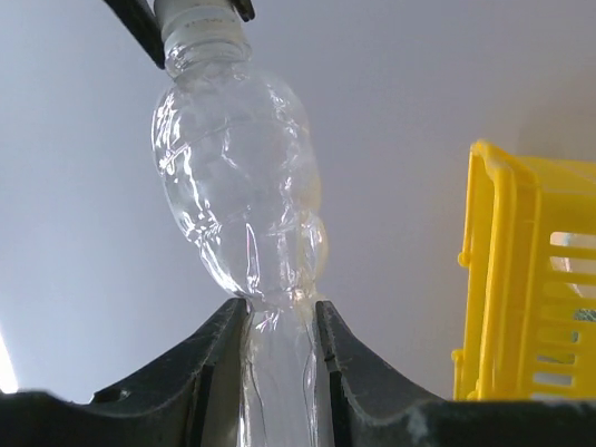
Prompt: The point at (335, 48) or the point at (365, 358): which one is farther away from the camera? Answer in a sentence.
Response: Of the point at (335, 48) and the point at (365, 358), the one farther from the camera is the point at (335, 48).

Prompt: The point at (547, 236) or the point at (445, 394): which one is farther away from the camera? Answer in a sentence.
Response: Of the point at (547, 236) and the point at (445, 394), the one farther from the camera is the point at (445, 394).

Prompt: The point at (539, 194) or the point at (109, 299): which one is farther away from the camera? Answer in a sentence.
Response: Of the point at (539, 194) and the point at (109, 299), the one farther from the camera is the point at (109, 299).

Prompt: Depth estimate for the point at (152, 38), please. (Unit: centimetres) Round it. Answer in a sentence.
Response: Relative to the camera, the point at (152, 38) sits at a depth of 16 cm.

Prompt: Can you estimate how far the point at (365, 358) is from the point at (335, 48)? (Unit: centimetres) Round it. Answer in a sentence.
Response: Measured in 3D, the distance from the point at (335, 48) to the point at (365, 358) is 54 cm.

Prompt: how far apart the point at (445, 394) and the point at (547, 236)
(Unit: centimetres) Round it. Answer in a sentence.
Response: The point at (547, 236) lies at a distance from the point at (445, 394) of about 49 cm.

